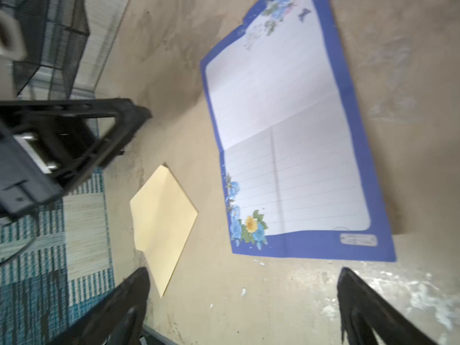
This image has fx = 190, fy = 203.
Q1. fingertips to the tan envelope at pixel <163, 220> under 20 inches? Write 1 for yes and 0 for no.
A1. 1

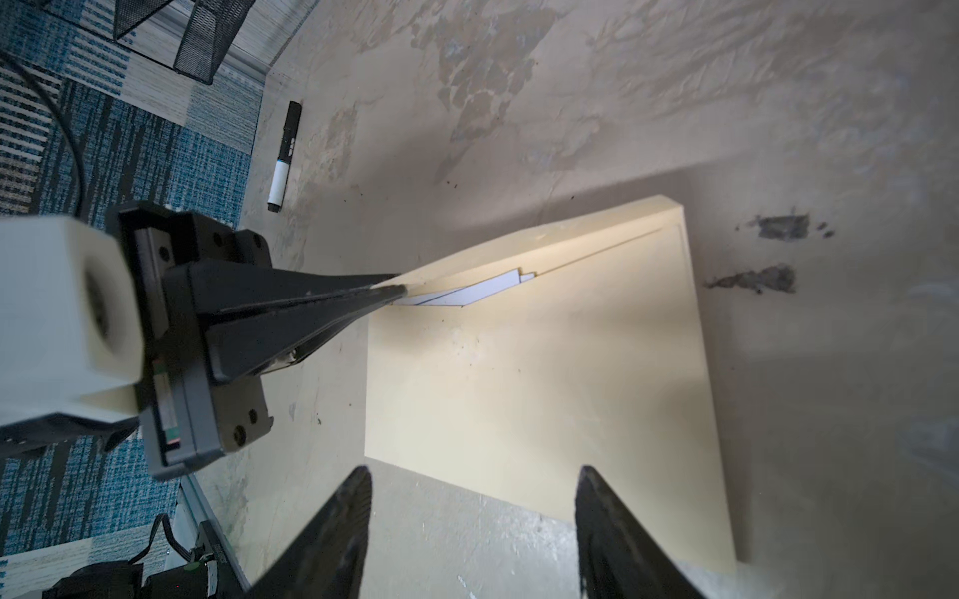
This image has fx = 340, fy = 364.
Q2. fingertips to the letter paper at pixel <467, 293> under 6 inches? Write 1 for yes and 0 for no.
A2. 1

